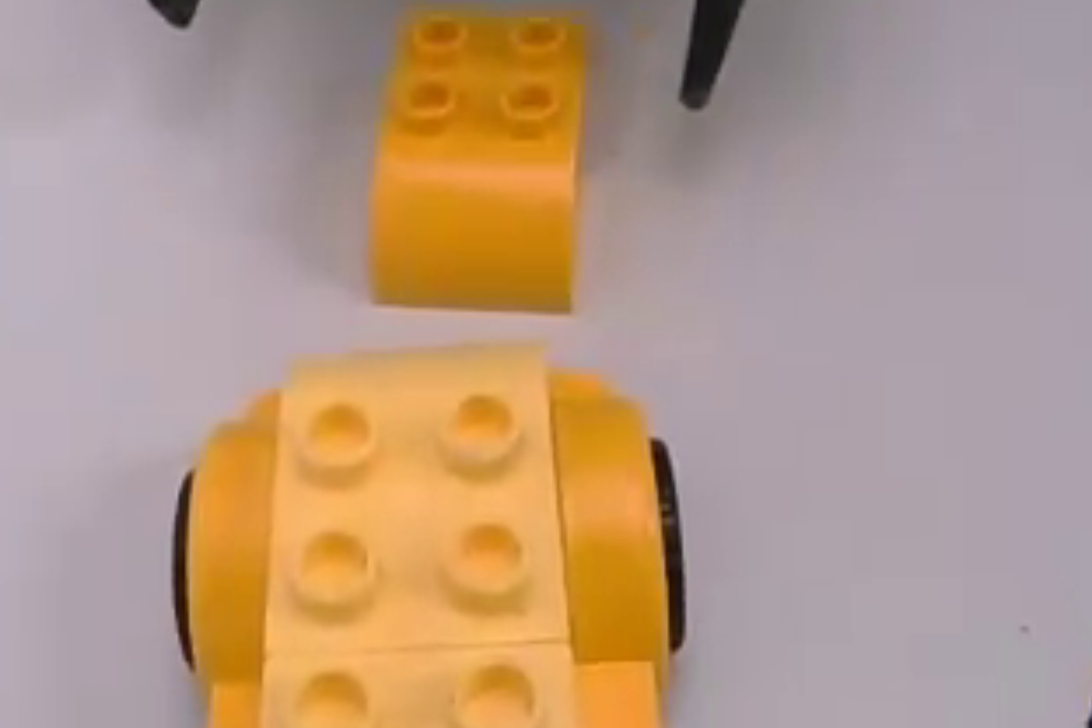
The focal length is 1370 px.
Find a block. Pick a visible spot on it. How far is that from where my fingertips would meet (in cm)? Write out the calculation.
Where the fingertips would meet: pixel (439, 695), depth ~ 9.5 cm
Block: pixel (474, 190), depth ~ 21.1 cm
Forward = object depth - fingertip depth = 21.1 - 9.5 = 11.6 cm
Right of the fingertips ~ 0.6 cm
Down from the fingertips ~ -3.6 cm
Distance = sqrt(forward**2 + right**2 + down**2) = sqrt(11.6**2 + 0.6**2 + (-3.6)**2) = 12.2 cm
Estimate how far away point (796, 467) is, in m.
0.195
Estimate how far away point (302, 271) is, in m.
0.228
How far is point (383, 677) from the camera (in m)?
0.137
